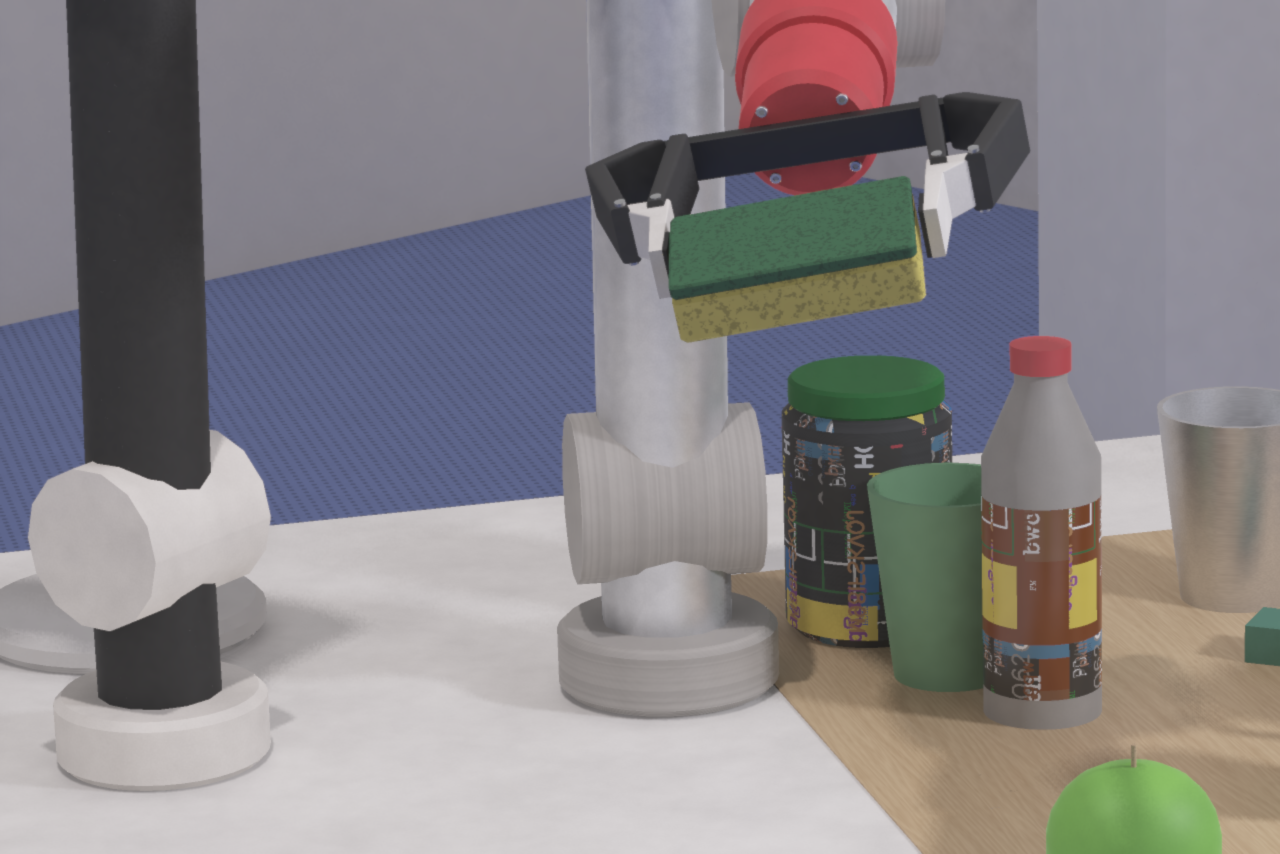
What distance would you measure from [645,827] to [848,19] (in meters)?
0.41

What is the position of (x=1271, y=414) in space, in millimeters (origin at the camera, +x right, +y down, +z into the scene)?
(340, -7, 2363)

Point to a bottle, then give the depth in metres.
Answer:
(1041, 549), 2.137 metres

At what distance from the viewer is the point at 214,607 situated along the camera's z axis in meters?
2.14

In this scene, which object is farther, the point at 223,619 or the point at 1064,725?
the point at 223,619

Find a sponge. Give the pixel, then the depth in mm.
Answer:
[795,259], 1707 mm

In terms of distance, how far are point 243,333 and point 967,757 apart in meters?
3.55

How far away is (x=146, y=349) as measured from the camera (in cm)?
207.7

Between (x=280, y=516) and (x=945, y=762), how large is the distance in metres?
2.74

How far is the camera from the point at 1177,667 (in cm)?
224.7

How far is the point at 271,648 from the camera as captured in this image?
2.33 meters

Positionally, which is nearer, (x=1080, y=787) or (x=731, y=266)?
(x=731, y=266)

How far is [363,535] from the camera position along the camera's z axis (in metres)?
2.52

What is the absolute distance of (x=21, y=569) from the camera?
97.52 inches

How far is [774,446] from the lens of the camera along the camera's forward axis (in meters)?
5.02

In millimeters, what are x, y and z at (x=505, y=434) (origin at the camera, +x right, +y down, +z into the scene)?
(-156, 9, 5102)

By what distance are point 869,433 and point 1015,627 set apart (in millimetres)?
155

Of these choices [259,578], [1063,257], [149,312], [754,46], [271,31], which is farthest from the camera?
[271,31]

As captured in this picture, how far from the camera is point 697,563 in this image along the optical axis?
220.1cm
